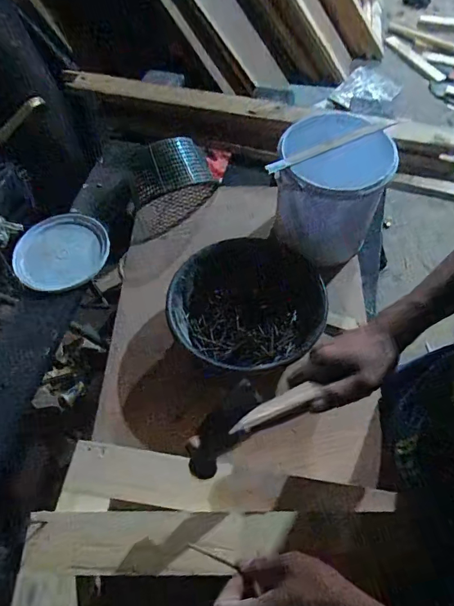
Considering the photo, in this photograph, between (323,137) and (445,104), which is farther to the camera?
(445,104)

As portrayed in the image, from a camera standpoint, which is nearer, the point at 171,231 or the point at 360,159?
the point at 360,159

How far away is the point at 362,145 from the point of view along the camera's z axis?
2.343 feet

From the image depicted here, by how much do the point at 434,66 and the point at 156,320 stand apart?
2.39 m

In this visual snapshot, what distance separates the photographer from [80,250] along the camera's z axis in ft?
2.69

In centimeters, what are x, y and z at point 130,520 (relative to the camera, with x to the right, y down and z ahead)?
(-10.3, 23.0, 43.6)

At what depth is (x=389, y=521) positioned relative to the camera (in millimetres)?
430

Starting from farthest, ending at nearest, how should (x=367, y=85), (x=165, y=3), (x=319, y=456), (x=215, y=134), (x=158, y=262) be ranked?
1. (x=367, y=85)
2. (x=165, y=3)
3. (x=215, y=134)
4. (x=158, y=262)
5. (x=319, y=456)

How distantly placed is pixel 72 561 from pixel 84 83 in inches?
37.59

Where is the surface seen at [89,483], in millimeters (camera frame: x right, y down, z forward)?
(-161, 211, 483)

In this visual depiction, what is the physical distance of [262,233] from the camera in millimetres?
839

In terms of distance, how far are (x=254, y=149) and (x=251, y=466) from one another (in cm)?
65.8

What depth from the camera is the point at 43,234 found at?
816 millimetres

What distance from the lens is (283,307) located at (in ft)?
2.19

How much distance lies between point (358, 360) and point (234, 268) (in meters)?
0.31

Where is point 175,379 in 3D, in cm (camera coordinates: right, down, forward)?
(-8.2, 12.2, 66.1)

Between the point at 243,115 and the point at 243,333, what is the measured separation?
1.708ft

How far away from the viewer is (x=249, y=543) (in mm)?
417

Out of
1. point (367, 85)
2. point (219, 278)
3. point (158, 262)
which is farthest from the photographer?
point (367, 85)

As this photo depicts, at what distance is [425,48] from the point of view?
91.40 inches

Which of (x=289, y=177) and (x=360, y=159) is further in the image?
(x=360, y=159)

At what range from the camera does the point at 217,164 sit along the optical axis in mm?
933

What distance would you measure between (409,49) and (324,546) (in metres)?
2.75
